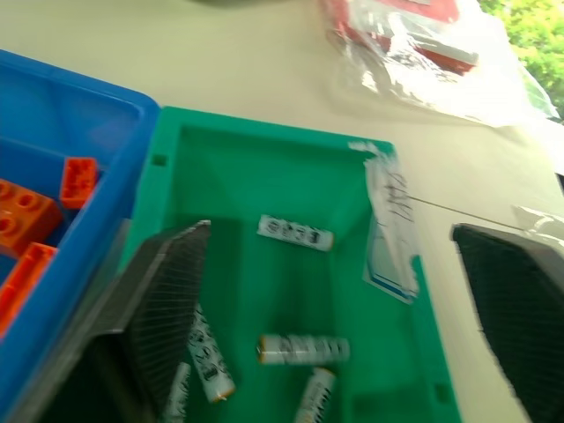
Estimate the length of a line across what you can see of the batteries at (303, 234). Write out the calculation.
True size ≈ 5.0 cm
Edge pixels: (258, 223), (332, 242)
Apparent size = √((332 - 258)² + (242 - 223)²) = 76 px
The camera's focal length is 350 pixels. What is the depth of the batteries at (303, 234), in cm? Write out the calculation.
Depth = focal length × true size / apparent size = 350 × 5.0 / 76 = 23.0 cm
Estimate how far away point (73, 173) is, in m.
0.192
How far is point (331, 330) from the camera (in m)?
0.206
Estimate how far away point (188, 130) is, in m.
0.162
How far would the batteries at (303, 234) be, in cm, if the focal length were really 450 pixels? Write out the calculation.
Depth = focal length × true size / apparent size = 450 × 5.0 / 76 = 29.6 cm
